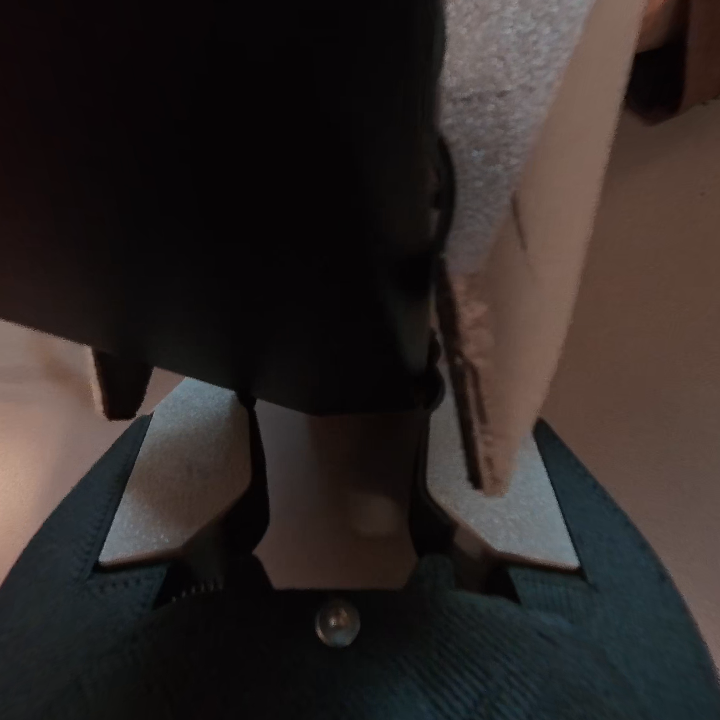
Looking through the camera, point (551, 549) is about 2.5 inches away.
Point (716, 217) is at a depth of 5.9 inches.
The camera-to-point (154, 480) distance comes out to 2.8 inches.
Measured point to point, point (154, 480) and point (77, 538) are 0.6 inches apart.
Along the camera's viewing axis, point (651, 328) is 5.6 inches out.
